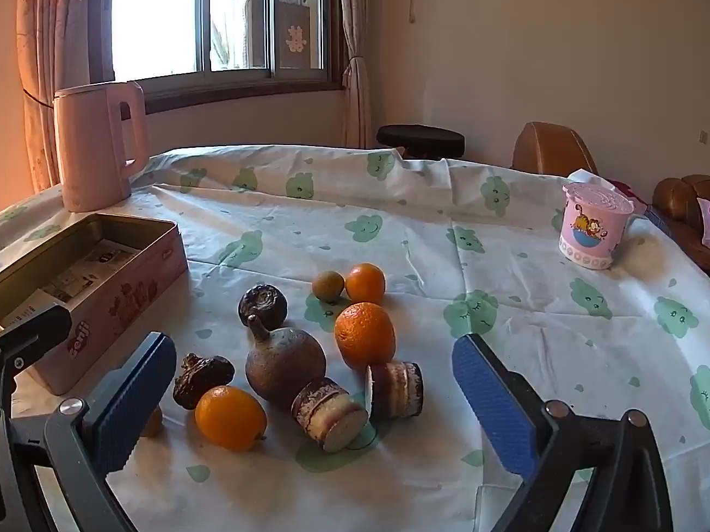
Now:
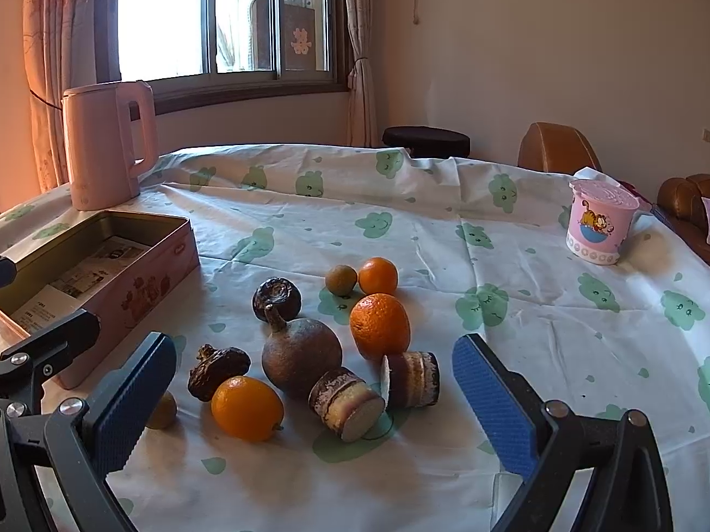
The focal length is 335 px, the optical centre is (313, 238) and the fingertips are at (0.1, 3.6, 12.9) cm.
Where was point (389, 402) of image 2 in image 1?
[372, 413]
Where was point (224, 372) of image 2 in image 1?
[208, 381]
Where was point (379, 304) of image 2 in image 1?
[364, 314]
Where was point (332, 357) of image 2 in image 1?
[315, 368]
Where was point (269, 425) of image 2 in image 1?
[252, 435]
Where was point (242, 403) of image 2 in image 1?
[226, 412]
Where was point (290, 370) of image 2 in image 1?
[272, 381]
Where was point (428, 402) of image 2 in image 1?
[412, 414]
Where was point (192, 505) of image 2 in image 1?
[178, 512]
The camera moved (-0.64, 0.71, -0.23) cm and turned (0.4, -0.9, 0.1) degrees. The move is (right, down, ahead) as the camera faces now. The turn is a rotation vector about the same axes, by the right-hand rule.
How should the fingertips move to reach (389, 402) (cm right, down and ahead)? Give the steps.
Match in image 1: (372, 413)
Lens distortion: too large to triangulate
Depth by eye ≈ 16.6 cm
Right of the camera ≈ 4.2 cm
Down from the camera ≈ 9.1 cm
Offset = (right, down, depth) - fingertips = (4.2, 9.1, 16.6) - (0.1, 3.6, 12.9) = (4.1, 5.5, 3.7) cm
Between the fingers? no
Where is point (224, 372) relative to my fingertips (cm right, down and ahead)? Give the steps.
Match in image 1: (208, 381)
Lens distortion: too large to triangulate
Depth by eye ≈ 17.4 cm
Right of the camera ≈ -5.0 cm
Down from the camera ≈ 7.6 cm
Offset = (right, down, depth) - fingertips = (-5.0, 7.6, 17.4) - (0.1, 3.6, 12.9) = (-5.1, 4.0, 4.5) cm
Between the fingers? no
